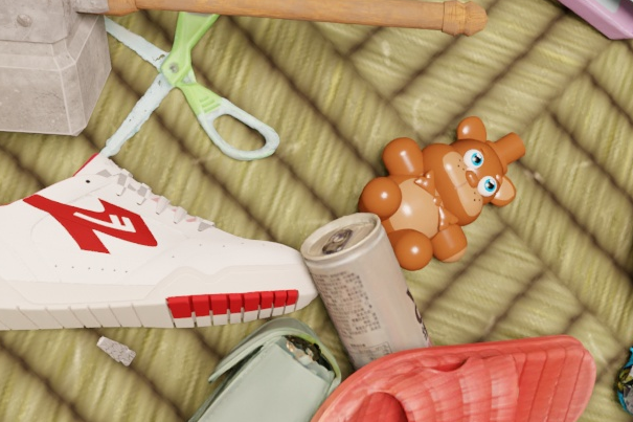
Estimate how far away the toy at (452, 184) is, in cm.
65.6
